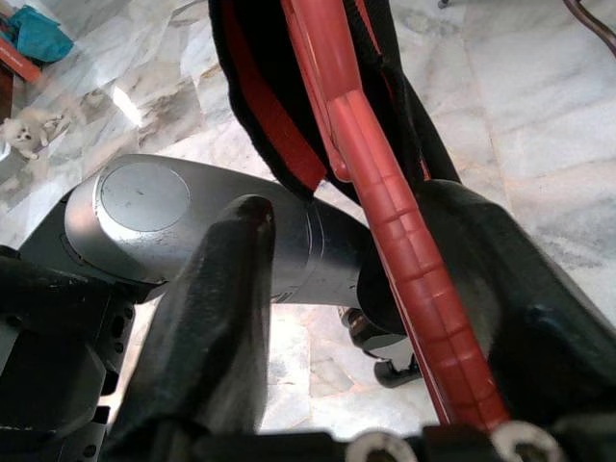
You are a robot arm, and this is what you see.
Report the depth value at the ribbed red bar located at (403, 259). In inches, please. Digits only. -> 3.0
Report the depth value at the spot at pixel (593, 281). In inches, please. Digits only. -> 25.5
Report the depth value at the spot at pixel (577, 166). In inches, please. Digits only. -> 28.7
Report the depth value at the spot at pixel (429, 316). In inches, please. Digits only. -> 2.8
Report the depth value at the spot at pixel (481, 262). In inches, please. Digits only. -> 2.7
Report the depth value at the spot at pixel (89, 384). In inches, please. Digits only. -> 7.4
